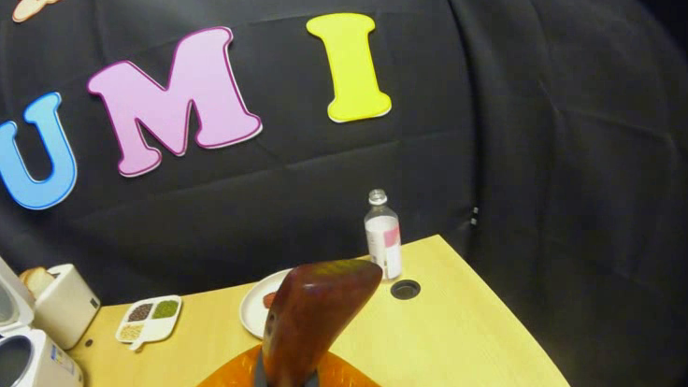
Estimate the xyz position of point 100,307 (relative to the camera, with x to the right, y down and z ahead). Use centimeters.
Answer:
(-64.3, 34.6, 55.3)

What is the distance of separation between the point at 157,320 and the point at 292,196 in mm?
451

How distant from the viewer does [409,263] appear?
1.962ft

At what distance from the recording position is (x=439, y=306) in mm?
466

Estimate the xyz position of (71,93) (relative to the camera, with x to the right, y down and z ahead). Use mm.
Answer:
(-600, -290, 436)

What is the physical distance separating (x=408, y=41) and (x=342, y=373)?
2.671 ft

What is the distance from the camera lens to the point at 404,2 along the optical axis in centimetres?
65.6

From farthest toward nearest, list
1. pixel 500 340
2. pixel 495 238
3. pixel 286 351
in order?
pixel 495 238 → pixel 500 340 → pixel 286 351

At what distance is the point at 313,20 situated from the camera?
1.968 ft

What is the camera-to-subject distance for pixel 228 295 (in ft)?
1.91

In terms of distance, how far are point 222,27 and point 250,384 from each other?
71.5 cm

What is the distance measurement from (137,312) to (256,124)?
0.57 meters

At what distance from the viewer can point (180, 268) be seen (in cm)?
67.3

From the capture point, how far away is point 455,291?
19.32 inches

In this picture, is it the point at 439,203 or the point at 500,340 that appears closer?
the point at 500,340

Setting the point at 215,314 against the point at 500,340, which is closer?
the point at 500,340

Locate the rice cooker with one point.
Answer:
(26, 379)

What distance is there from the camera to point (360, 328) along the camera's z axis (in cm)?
45.1

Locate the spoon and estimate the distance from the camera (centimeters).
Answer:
[309, 321], 7.9 centimeters
